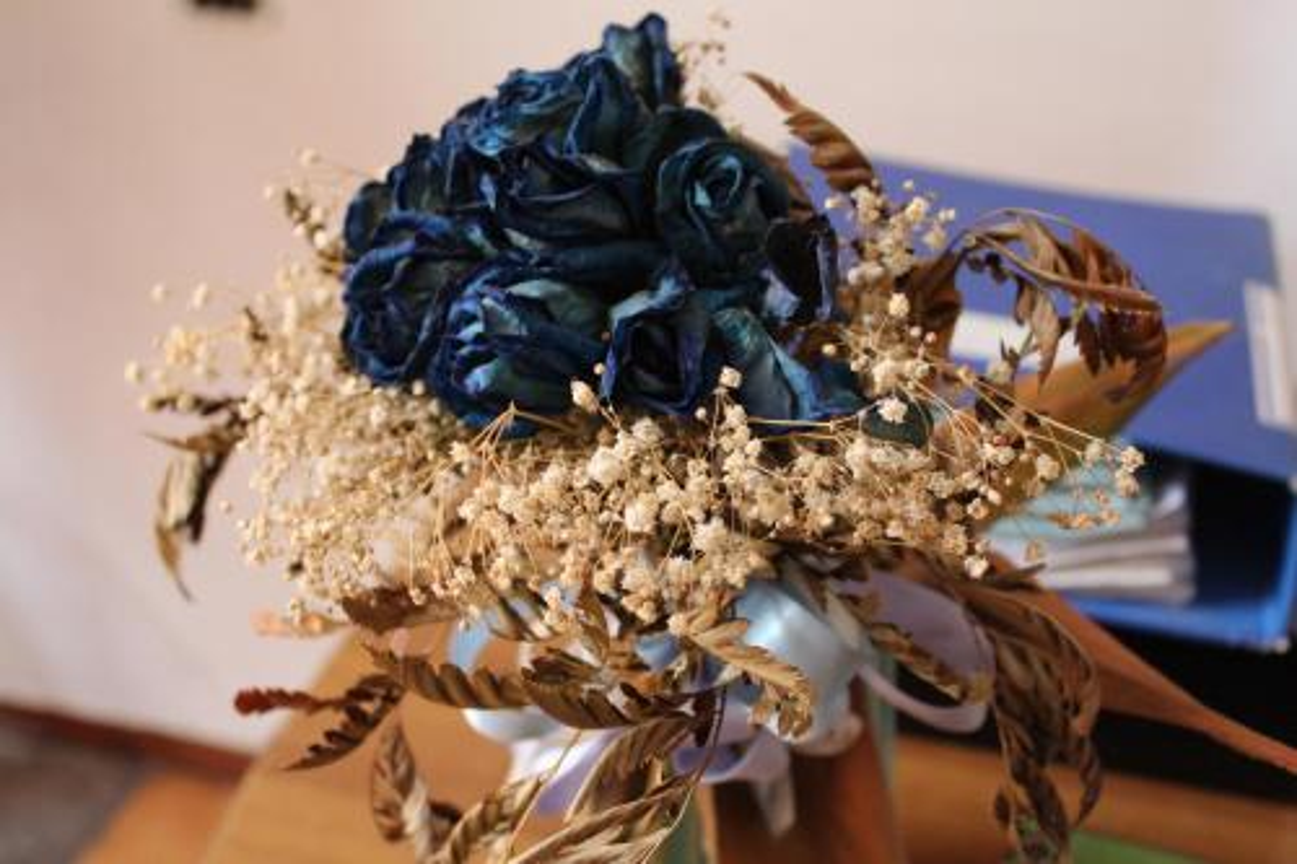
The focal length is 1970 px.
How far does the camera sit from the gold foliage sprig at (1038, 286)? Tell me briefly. 52.3 cm from the camera.
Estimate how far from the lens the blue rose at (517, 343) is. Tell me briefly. Looks like 50.8 cm.
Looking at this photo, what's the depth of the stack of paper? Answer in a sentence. It's about 80.9 cm away.
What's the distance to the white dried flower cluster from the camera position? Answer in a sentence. The camera is 49.9 cm from the white dried flower cluster.
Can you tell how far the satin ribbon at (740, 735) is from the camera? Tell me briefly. 59.6 cm or so.
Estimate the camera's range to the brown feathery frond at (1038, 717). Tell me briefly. Estimated at 58.3 cm.
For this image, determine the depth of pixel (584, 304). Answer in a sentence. It's 51.9 cm away.
